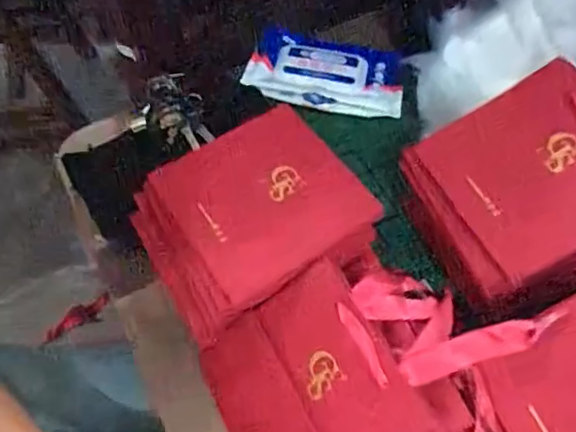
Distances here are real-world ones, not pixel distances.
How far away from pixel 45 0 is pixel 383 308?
73.7cm

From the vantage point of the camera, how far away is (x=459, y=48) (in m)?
0.493

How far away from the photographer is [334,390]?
37.5 cm

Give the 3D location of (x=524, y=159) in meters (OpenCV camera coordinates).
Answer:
(0.186, -0.045, 0.424)

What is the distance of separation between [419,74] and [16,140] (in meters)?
0.877

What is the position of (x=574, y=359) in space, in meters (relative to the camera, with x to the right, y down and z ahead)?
(0.182, 0.091, 0.342)

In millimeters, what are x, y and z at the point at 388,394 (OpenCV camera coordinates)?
(67, 119, 359)

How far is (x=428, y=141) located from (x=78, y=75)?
75.3cm

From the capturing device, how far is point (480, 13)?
503 mm

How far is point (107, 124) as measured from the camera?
53.5cm

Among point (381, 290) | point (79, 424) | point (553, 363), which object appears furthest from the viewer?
point (79, 424)

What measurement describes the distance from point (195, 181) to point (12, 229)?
2.963 feet

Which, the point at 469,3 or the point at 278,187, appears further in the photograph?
the point at 469,3

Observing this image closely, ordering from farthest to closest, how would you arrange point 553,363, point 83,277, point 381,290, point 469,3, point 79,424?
1. point 83,277
2. point 469,3
3. point 79,424
4. point 381,290
5. point 553,363

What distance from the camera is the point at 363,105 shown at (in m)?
0.555

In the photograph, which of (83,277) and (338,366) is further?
(83,277)

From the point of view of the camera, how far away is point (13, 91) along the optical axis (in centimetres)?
100.4

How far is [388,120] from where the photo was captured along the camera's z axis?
556 millimetres

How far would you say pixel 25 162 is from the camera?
1113mm

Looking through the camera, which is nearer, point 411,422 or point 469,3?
point 411,422

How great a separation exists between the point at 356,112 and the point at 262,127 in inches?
5.36

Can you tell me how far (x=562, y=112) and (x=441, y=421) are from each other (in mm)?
246

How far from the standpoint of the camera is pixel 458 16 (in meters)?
0.522
